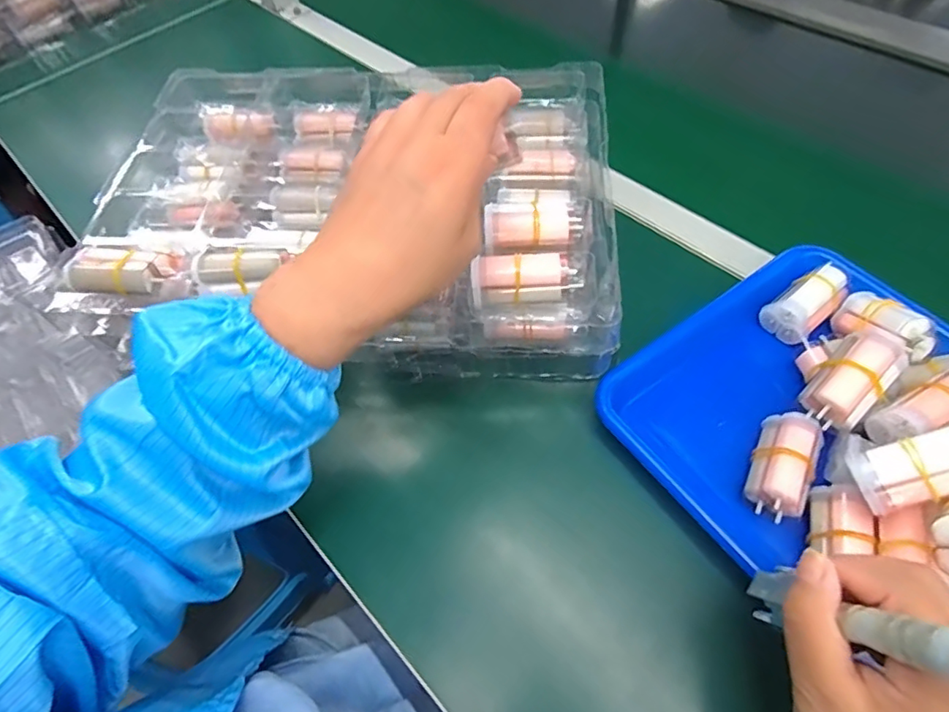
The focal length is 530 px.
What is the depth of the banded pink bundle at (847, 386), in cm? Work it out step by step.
Edges: (898, 344), (824, 429)
Physical size ~ 7.3 cm
Size in the image = sqrt((898 - 824)**2 + (429 - 344)**2) = 113 px
Distance = focal length * physical size / size in the image = 530 * 7.3 / 113 = 34.2 cm
